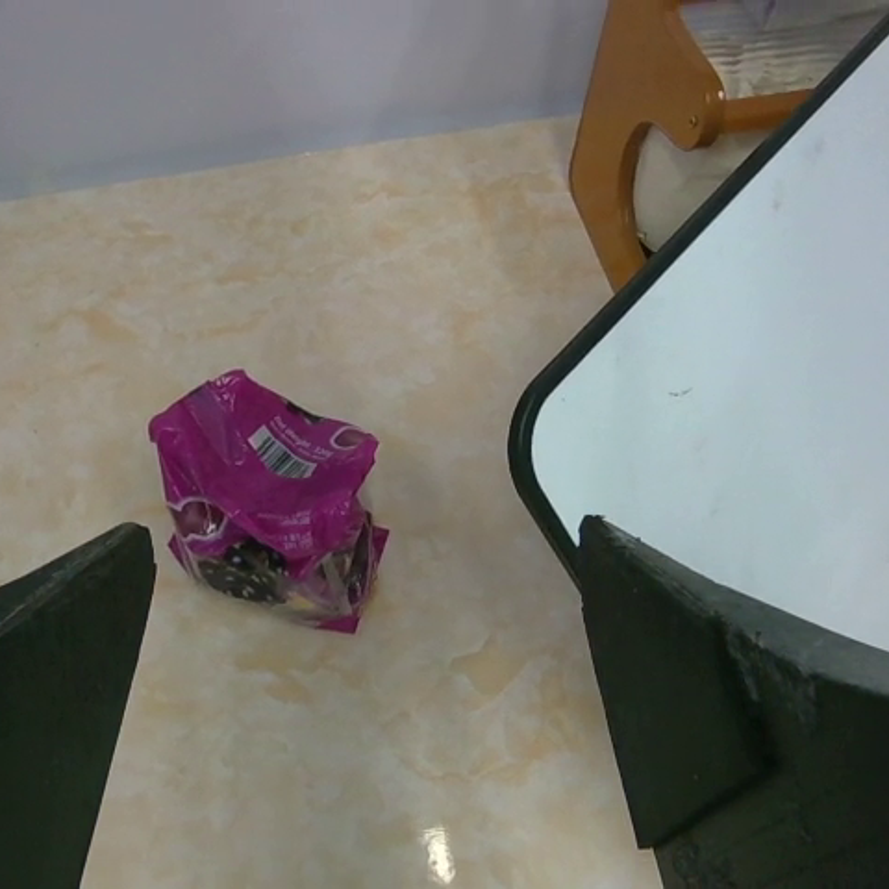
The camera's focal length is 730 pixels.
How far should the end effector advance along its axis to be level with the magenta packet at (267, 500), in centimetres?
13 centimetres.
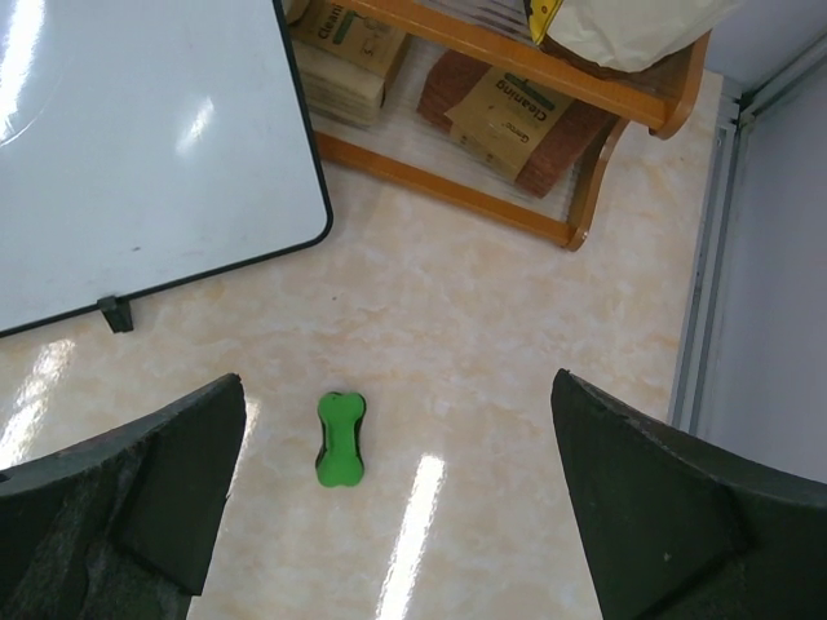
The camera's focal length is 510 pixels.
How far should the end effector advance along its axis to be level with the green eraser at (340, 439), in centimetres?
10 centimetres.
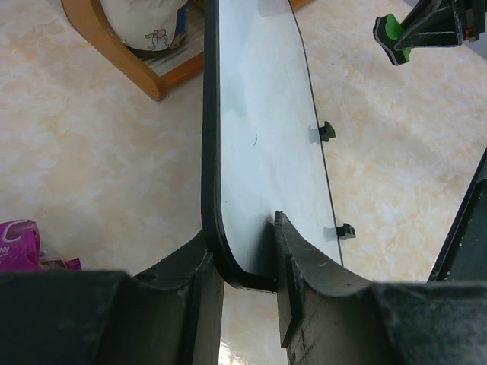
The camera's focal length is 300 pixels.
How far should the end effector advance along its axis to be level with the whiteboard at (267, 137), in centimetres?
5 centimetres.
